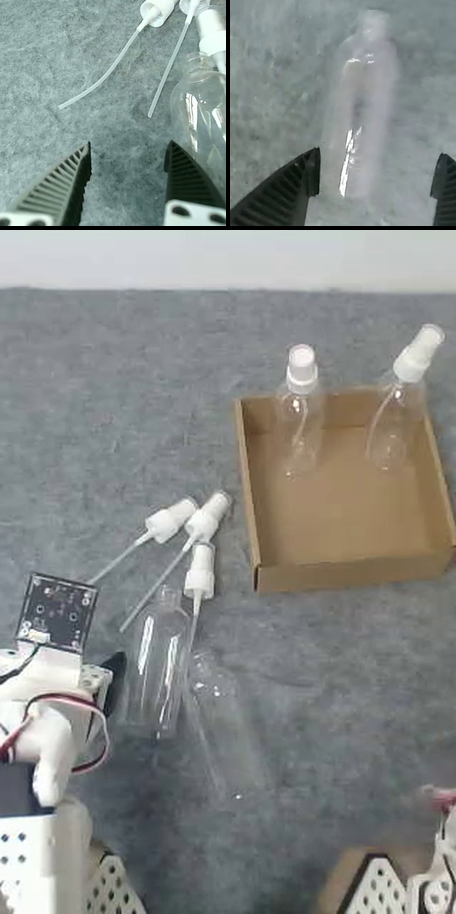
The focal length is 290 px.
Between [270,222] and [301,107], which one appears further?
[301,107]

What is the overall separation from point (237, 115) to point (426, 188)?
153mm

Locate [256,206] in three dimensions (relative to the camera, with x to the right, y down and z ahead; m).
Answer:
(-0.027, 0.030, 0.094)

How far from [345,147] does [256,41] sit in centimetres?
9.4

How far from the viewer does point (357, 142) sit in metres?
0.214

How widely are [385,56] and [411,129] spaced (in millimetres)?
58

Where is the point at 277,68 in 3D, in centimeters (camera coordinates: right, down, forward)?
(-4.2, -2.9, 19.2)

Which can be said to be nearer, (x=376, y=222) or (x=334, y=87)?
(x=334, y=87)

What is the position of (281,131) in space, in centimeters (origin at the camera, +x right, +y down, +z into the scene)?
(-4.1, 1.3, 20.1)

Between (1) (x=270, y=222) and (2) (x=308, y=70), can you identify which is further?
(2) (x=308, y=70)

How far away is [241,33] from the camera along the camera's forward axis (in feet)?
0.602

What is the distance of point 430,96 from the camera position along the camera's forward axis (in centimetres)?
21.9

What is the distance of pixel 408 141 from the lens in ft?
0.728

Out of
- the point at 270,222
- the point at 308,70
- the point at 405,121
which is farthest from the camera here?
the point at 405,121

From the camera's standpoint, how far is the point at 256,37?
18.6 cm

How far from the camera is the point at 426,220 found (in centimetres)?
24.1

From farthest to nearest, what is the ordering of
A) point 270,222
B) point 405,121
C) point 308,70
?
point 405,121
point 308,70
point 270,222

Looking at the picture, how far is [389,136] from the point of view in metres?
0.218

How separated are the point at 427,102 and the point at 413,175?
0.190ft

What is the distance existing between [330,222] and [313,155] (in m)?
0.120

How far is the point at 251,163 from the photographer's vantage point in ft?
0.661

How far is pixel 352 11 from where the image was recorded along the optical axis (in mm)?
196

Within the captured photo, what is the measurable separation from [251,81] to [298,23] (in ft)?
0.156
